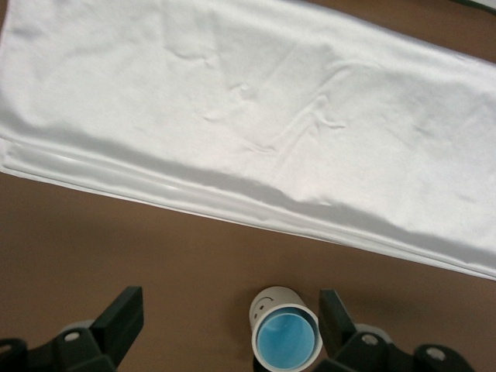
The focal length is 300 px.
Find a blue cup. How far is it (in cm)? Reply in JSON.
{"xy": [287, 335], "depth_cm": 40.0}
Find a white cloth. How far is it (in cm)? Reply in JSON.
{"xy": [297, 118], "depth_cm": 47.1}
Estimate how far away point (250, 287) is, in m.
0.47
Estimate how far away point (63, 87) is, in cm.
43.9
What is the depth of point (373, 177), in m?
0.48
